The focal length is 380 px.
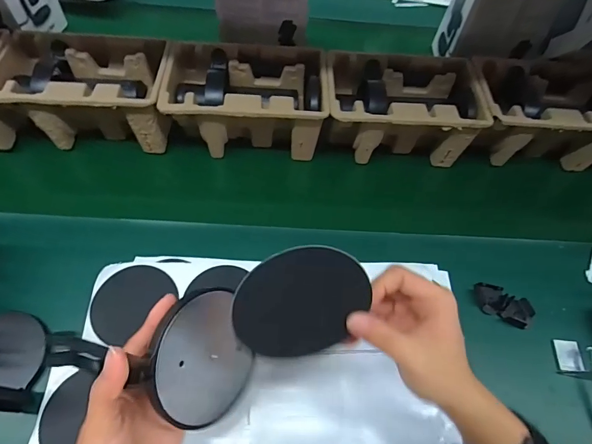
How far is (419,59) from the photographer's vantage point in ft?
1.894

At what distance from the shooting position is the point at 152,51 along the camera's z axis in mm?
556

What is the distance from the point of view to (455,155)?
58.5 centimetres

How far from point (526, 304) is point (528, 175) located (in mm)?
292

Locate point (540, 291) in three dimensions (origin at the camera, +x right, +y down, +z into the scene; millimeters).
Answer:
(315, 90, 486)

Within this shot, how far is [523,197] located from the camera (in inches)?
26.92

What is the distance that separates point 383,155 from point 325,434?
0.411m

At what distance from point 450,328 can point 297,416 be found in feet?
0.668

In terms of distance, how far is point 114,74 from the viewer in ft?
1.850

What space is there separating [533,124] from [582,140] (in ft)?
0.451

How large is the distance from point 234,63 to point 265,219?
0.796 ft

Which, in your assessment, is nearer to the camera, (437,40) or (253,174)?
(253,174)

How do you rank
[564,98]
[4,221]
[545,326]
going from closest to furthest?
[545,326] < [4,221] < [564,98]

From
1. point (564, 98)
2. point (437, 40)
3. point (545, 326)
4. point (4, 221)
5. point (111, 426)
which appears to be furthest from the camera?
point (437, 40)

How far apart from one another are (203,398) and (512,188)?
0.641 m

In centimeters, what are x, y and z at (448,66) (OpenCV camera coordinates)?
(23.8, -24.3, 58.7)

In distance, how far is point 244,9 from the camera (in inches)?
24.30

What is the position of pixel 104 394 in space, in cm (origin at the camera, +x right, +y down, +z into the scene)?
(-11.4, 10.3, 22.4)

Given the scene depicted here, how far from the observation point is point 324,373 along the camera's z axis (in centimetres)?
40.3

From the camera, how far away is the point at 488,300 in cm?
48.2

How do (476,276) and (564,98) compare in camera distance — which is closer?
(476,276)

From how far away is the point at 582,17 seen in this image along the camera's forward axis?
1.921ft

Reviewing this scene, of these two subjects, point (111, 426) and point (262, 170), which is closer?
point (111, 426)
